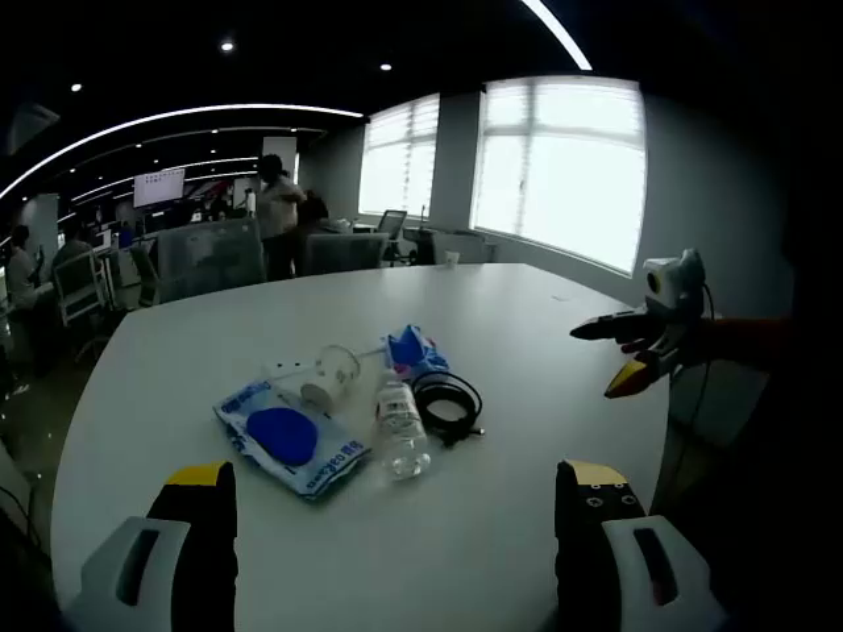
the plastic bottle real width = 0.053 m
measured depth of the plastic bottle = 0.321 m
